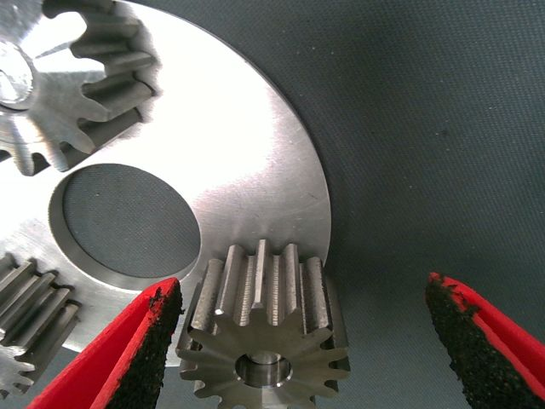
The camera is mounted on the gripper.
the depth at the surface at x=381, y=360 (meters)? 0.147 m
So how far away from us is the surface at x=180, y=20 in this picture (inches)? 3.2 in
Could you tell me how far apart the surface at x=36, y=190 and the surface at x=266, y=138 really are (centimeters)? 7.6 cm
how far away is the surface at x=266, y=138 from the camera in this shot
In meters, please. 0.096 m
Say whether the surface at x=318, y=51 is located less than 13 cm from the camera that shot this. Yep
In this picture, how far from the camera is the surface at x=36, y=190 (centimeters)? 10.4 cm
